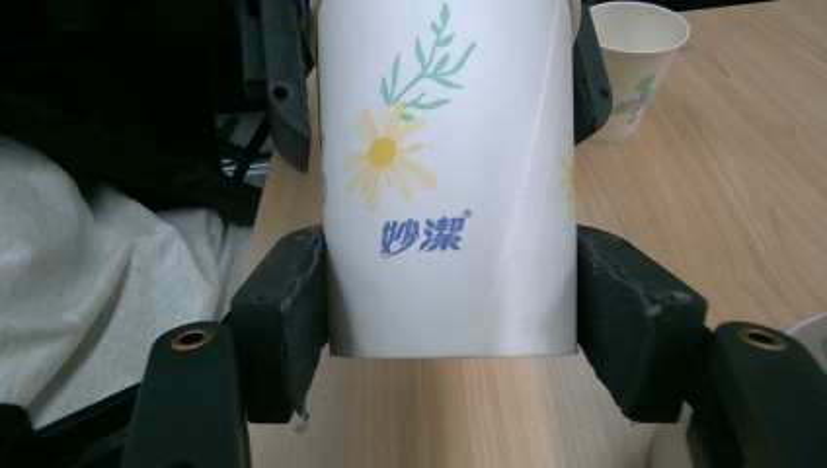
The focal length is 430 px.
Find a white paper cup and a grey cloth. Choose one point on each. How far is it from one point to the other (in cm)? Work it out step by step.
White paper cup: pixel (445, 73), depth ~ 7.8 cm
Grey cloth: pixel (119, 272), depth ~ 24.0 cm
Gap in the image plane ~ 18.0 cm
Depth gap = 24.0 - 7.8 = 16.2 cm
Straight-line distance = sqrt(gap in the image plane**2 + depth gap**2) = sqrt(18.0**2 + 16.2**2) = 24.2 cm
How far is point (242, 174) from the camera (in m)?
0.351
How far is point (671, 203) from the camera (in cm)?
28.5
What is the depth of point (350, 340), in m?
0.085
